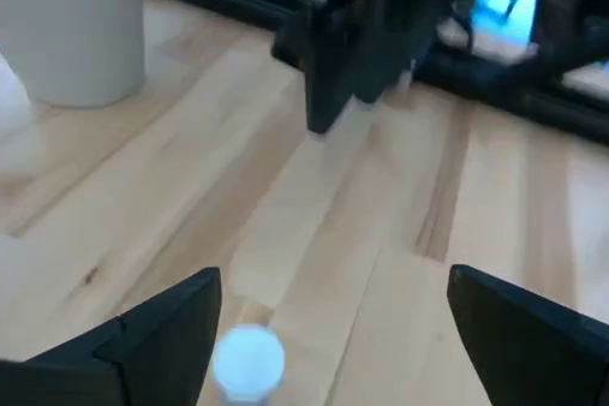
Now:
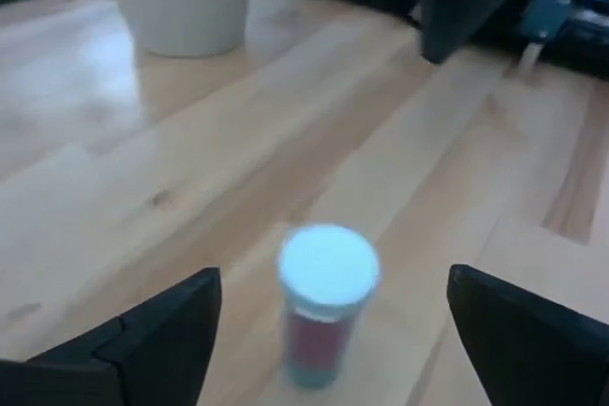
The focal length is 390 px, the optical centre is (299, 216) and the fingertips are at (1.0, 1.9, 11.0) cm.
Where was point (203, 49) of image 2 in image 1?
[106, 96]
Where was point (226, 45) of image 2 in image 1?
[128, 87]
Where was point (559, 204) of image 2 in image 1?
[425, 228]
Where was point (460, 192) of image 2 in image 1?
[351, 229]
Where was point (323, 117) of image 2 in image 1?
[232, 164]
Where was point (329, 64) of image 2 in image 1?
[231, 101]
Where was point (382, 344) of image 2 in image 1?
[296, 380]
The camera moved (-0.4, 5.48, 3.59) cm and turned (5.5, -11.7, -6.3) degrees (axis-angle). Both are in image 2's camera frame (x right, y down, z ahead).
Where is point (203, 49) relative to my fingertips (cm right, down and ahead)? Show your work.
In image 1: (106, 96)
Lens distortion: small
Corrected for the turn = (106, 96) rotated by (-5.5, 11.7, 6.3) degrees = (211, 129)
Shift in y = 129 − 49 = 80 px
Pixels from centre = 129 − 216 = -87 px
Depth = (focal length × move down − pixels from centre × move ahead) / shift = (390 × 5.48 − (-87) × 3.59) / 80 = (2137.2 − (-312.33)) / 80 = 2449.53 / 80 = 30.6 cm
Right of the camera = (x − centre x) × depth / focal length = (203 − 299) × 30.6 / 390 = -7.5 cm
Down from the camera = (y − centre y) × depth / focal length = (49 − 216) × 30.6 / 390 = -13.1 cm
Offset = (right, down, depth) − fingertips = (-7.5, -13.1, 30.6) − (1.0, 1.9, 11.0) = (-8.5, -15.0, 19.6) cm
Is that point where the fingertips would close? no
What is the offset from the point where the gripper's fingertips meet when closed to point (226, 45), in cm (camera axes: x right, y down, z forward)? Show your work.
In image 1: (128, 87)
Lens distortion: small
Corrected for the turn = (128, 87) rotated by (-5.5, 11.7, 6.3) degrees = (231, 122)
Shift in y = 122 − 45 = 77 px
Pixels from centre = 122 − 216 = -94 px
Depth = (focal length × move down − pixels from centre × move ahead) / shift = (390 × 5.48 − (-94) × 3.59) / 77 = (2137.2 − (-337.46)) / 77 = 2474.66 / 77 = 32.1 cm
Right of the camera ≈ -6.1 cm
Down from the camera ≈ -14.3 cm
Offset = (right, down, depth) − fingertips = (-6.1, -14.3, 32.1) − (1.0, 1.9, 11.0) = (-7.1, -16.2, 21.1) cm
Is that point where the fingertips would close? no
